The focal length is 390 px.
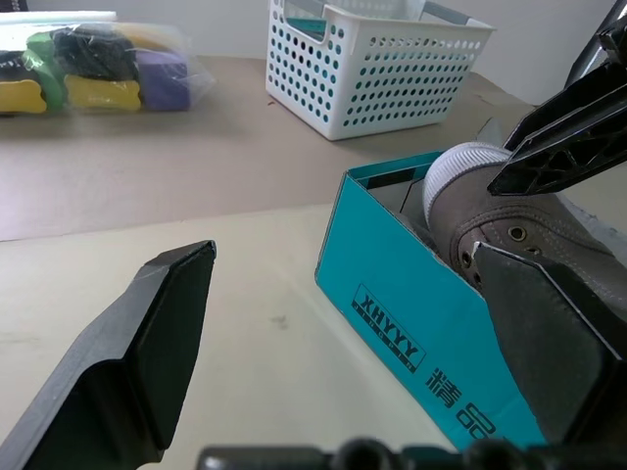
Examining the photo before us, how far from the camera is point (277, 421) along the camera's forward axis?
0.593 ft

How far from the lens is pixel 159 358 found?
0.068 m

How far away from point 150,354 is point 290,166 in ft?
1.025

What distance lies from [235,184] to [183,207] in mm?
53

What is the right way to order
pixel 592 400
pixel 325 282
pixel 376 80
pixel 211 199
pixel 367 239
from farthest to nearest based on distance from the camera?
pixel 376 80 → pixel 211 199 → pixel 325 282 → pixel 367 239 → pixel 592 400

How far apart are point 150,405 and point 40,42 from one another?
0.374 m

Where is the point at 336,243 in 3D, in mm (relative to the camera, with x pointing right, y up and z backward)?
(13, -4, -216)

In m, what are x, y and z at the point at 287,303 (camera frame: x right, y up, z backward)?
(-0.015, -0.040, -0.234)

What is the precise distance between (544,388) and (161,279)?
0.078 meters

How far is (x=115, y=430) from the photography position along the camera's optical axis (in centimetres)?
6.3

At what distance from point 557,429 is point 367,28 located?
345 millimetres

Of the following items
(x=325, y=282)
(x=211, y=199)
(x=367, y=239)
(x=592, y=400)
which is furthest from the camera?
(x=211, y=199)

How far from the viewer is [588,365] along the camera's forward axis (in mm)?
64

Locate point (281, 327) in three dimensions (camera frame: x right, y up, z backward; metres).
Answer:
(-0.018, -0.052, -0.221)

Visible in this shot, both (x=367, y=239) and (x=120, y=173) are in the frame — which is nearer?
(x=367, y=239)

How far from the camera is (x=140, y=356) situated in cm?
6.2

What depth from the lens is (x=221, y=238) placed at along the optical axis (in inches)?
10.49

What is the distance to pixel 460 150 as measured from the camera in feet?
0.642

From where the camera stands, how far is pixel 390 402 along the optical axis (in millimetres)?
199

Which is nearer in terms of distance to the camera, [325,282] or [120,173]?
[325,282]

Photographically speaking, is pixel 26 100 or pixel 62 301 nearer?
pixel 62 301

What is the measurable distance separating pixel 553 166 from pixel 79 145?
1.130ft

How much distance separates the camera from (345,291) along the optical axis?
8.74 inches
